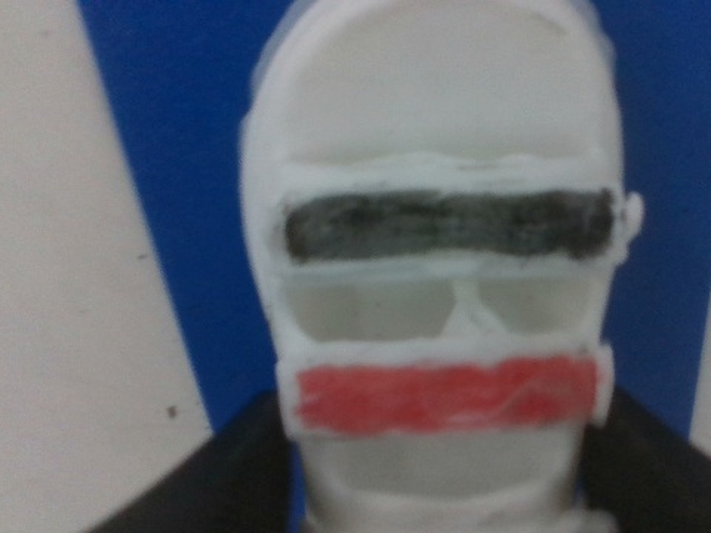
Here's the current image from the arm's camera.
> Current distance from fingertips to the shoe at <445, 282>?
3.7 cm
